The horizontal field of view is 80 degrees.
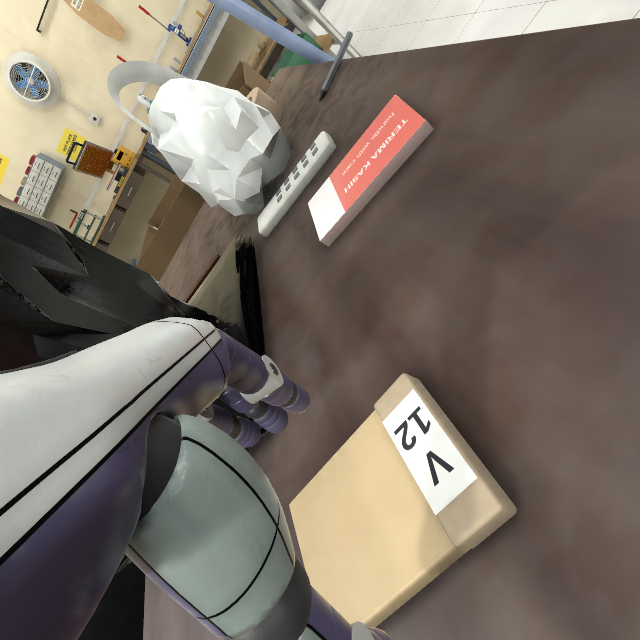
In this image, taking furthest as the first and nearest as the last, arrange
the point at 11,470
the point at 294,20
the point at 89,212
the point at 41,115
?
the point at 89,212 → the point at 41,115 → the point at 294,20 → the point at 11,470

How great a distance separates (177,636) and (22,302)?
0.892ft

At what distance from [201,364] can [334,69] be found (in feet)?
1.645

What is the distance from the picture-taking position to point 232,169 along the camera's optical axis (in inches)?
18.31

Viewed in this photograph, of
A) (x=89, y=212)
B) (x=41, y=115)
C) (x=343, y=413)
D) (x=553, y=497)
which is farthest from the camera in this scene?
(x=89, y=212)

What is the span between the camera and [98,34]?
390.4 cm

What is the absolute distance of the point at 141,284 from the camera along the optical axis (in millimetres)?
374

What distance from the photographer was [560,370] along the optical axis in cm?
15.1

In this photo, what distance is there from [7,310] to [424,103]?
13.50 inches

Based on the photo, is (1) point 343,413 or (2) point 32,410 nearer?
(2) point 32,410

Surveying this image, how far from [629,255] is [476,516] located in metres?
0.116

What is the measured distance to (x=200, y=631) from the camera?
26.7 cm

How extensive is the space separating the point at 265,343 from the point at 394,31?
2561 mm

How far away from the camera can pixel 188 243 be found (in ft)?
2.608

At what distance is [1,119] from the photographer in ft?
13.240

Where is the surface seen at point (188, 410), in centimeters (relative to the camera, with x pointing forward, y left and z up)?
(9.5, 3.3, -2.3)

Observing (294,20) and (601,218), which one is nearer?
(601,218)

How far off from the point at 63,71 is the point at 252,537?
542.3cm

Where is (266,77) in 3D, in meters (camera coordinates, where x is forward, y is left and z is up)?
(4.541, 0.641, 2.906)

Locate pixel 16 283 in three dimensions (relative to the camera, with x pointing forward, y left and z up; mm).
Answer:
(276, 221, 27)

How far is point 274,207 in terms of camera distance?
433mm

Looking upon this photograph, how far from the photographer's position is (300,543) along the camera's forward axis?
0.681 feet

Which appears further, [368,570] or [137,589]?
[137,589]
